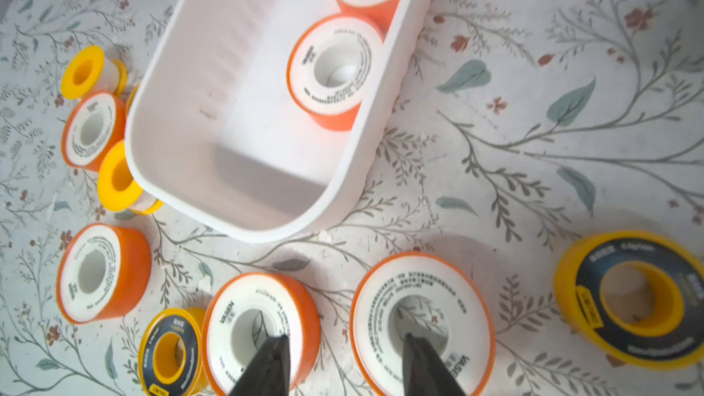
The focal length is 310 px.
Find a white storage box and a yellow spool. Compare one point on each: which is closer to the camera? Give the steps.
White storage box: pixel (228, 153), depth ≈ 25.3 cm
Yellow spool: pixel (675, 337), depth ≈ 13.1 cm
Depths: 13.1 < 25.3
Closer: yellow spool
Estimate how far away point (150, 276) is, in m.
0.255
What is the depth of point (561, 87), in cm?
18.5
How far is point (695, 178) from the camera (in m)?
0.155
